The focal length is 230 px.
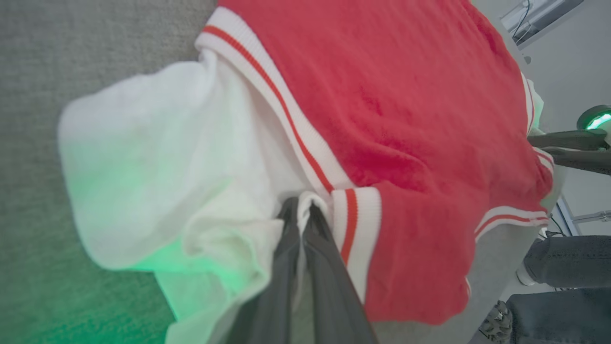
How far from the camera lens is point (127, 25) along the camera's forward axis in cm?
8.0

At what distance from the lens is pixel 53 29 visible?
6.8 centimetres

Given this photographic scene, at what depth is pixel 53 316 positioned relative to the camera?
5.8 cm

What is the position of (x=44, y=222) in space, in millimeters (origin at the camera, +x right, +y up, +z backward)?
(-70, -11, -59)

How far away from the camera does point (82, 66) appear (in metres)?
0.070

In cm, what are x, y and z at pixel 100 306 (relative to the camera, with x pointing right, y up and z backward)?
(-5.9, -3.6, -6.4)

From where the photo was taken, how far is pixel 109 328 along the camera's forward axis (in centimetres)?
6.5

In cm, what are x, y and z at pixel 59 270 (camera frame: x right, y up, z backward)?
(-6.6, -2.4, -6.0)

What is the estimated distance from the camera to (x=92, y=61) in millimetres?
72

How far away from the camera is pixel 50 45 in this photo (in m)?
0.067

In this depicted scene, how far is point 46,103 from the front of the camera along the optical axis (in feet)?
0.208

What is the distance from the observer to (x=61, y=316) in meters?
0.059
